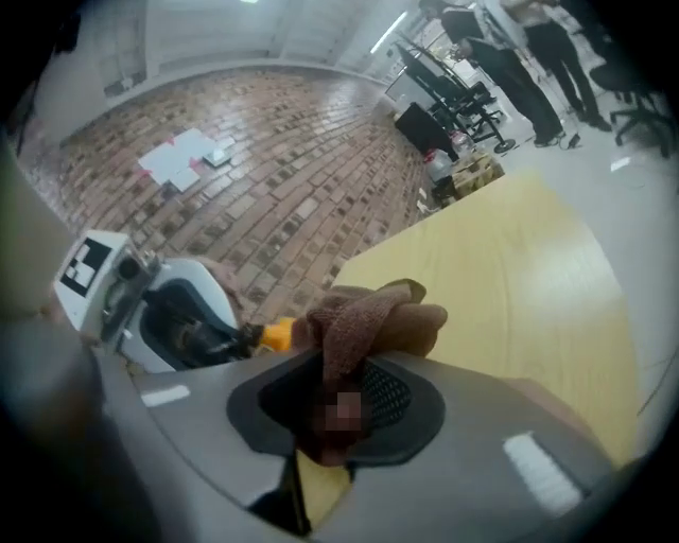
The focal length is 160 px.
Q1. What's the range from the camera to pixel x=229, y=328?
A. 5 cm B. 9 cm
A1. B.

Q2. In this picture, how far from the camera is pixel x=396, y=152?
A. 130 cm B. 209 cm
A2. A.

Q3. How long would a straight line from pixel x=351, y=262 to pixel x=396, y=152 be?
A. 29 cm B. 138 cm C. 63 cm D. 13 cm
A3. B.

